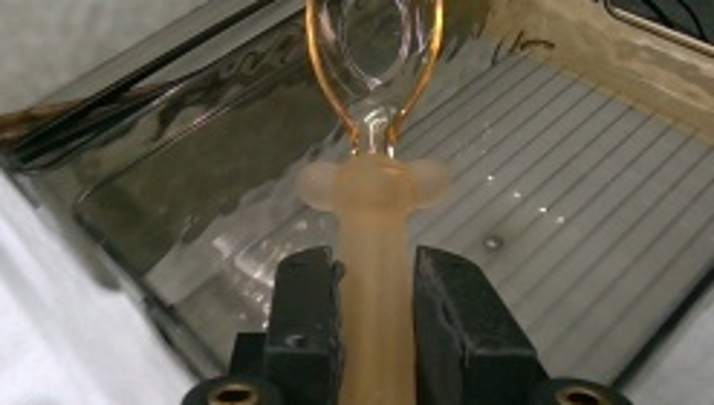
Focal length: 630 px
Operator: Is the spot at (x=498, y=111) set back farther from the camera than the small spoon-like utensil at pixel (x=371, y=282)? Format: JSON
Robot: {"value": true}
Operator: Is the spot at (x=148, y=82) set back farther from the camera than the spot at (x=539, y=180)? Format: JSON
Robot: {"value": true}
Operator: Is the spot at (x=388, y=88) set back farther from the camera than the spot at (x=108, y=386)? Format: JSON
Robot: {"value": false}
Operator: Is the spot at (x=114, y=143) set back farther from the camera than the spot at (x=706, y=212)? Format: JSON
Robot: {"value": false}
